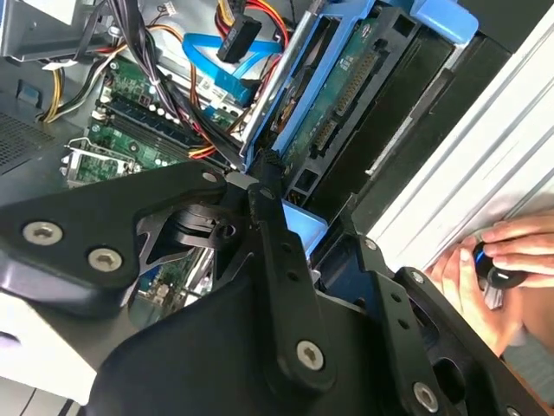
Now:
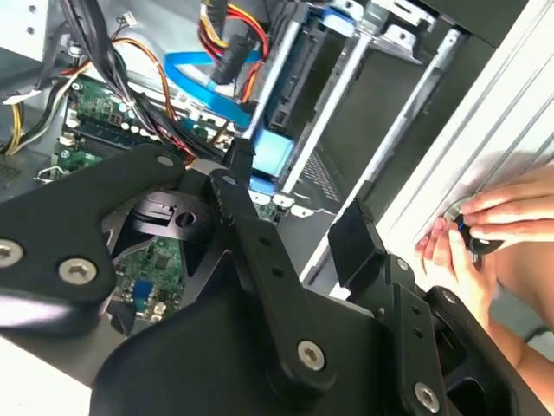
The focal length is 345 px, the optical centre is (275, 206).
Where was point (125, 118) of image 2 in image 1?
[154, 100]
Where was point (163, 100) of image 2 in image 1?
[188, 86]
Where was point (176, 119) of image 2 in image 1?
[199, 106]
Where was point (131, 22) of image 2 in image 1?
[171, 11]
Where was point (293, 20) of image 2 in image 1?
[308, 11]
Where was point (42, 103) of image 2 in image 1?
[82, 78]
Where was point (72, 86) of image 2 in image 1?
[109, 65]
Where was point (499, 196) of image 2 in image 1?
[526, 226]
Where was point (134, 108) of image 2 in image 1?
[158, 88]
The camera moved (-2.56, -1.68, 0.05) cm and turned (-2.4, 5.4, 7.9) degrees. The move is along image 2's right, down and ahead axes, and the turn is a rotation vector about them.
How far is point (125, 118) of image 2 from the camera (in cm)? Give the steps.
Same point in image 1: (154, 100)
Lens distortion: small
Without the rotation = (154, 100) rotated by (2.4, -5.4, -7.9) degrees = (99, 100)
Parallax in x = 99 − 125 = -26 px
Pixels from centre = 99 − 275 = -176 px
Depth = (focal length × move right − pixels from centre × move ahead) / parallax = (345 × (-2.56) − (-176) × 0.05) / (-26) = (-883.2 − (-8.8)) / (-26) = -874.4 / (-26) = 33.6 cm
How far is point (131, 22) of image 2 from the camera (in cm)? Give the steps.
Same point in image 1: (171, 11)
Lens distortion: small
Without the rotation = (171, 11) rotated by (2.4, -5.4, -7.9) degrees = (102, 3)
Parallax in x = 102 − 131 = -29 px
Pixels from centre = 102 − 275 = -173 px
Depth = (focal length × move right − pixels from centre × move ahead) / parallax = (345 × (-2.56) − (-173) × 0.05) / (-29) = (-883.2 − (-8.65)) / (-29) = -874.55 / (-29) = 30.2 cm
